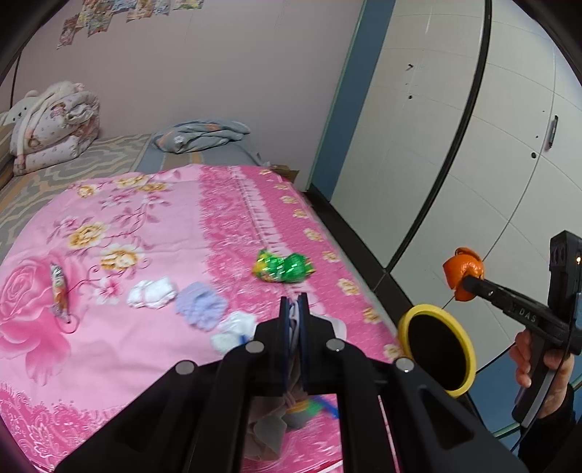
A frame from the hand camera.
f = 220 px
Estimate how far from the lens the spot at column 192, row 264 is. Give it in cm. Maybe 38 cm.
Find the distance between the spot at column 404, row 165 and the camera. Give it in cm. It's roughly 101 cm from the lens.
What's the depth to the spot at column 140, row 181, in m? It's 0.59 m away.
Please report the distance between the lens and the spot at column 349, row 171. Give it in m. I'd say 1.44 m.
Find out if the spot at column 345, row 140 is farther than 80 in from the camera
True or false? false
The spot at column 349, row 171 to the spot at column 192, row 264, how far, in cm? That's roughly 133 cm.
